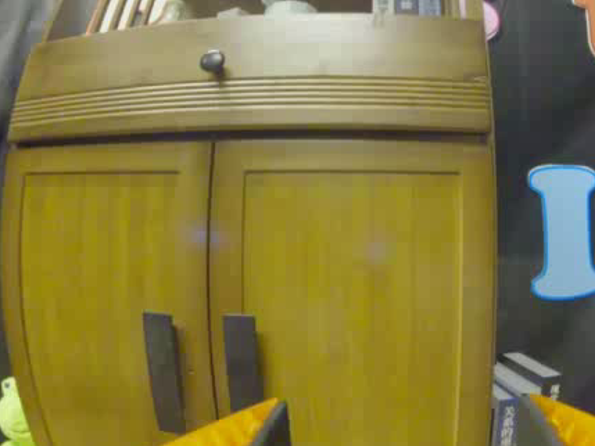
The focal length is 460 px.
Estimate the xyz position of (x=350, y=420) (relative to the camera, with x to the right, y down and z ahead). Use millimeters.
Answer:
(45, 230, 414)

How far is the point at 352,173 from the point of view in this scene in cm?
42.6

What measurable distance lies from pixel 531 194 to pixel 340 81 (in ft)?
2.102

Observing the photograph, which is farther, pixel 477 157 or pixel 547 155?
pixel 547 155

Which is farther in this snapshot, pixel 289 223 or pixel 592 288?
pixel 592 288

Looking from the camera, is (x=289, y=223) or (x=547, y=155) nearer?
(x=289, y=223)

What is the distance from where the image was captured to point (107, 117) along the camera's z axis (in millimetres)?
455

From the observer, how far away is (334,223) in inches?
16.76

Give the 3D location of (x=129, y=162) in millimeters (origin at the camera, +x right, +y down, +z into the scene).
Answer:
(-184, -71, 453)

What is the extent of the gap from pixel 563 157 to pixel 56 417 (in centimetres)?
108.5

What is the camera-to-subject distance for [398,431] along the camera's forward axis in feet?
1.335

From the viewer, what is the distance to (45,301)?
451mm

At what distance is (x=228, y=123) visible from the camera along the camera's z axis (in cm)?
43.5

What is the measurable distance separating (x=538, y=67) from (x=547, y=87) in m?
0.065

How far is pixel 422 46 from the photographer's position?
1.388 feet

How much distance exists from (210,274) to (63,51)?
380mm

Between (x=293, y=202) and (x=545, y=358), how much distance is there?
763 mm

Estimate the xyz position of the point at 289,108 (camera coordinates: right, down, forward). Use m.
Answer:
(-0.011, -0.128, 0.429)

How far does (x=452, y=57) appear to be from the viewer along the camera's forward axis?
417mm

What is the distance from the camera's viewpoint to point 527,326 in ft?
2.756

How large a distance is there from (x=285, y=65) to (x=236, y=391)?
1.232 feet
